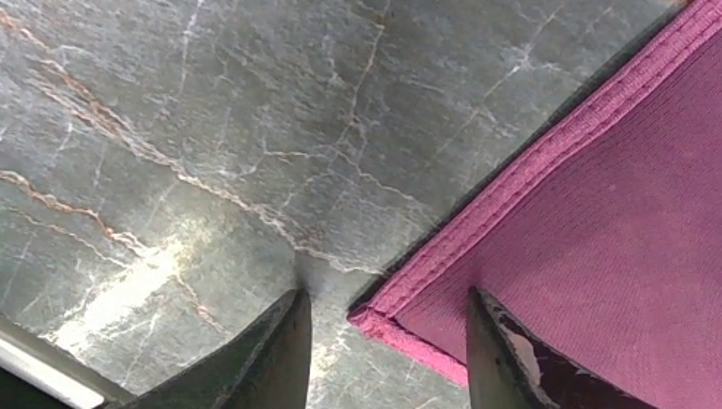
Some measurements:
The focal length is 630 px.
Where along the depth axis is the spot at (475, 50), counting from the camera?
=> Estimated at 11.8 cm.
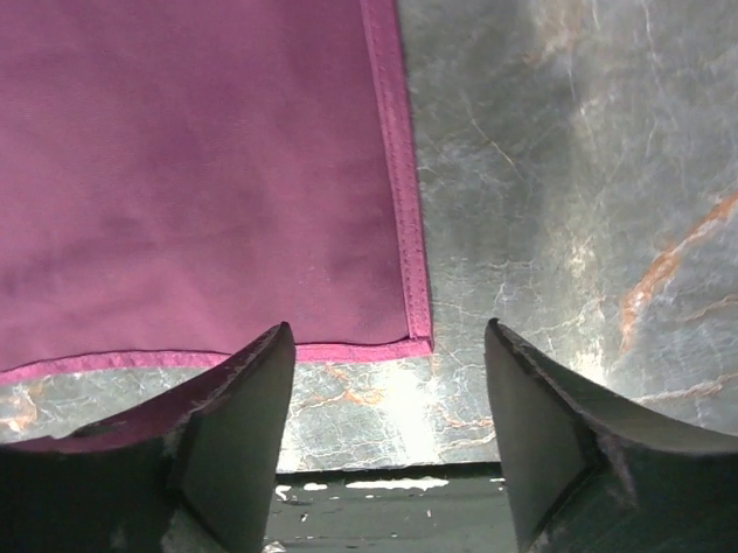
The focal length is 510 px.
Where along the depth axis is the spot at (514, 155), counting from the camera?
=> Estimated at 14.2 cm.
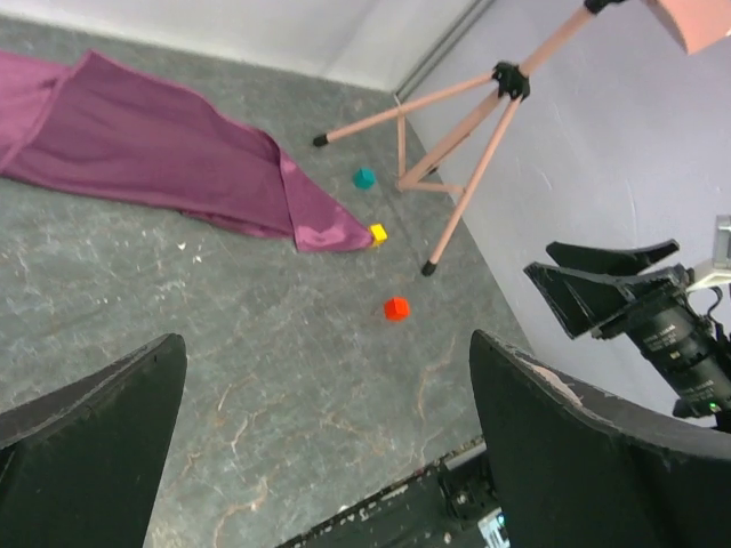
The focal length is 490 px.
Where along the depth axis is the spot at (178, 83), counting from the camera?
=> Estimated at 71.4 cm.
